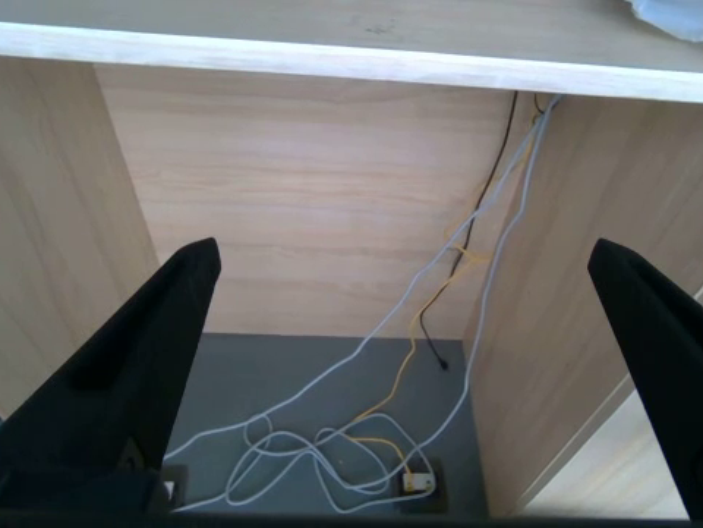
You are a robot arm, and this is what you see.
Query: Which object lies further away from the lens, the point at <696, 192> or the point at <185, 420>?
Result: point at <185, 420>
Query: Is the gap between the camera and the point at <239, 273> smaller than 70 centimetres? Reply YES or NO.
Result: NO
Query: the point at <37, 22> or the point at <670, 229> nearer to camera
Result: point at <37, 22>
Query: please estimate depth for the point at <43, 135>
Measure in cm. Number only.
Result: 60.7
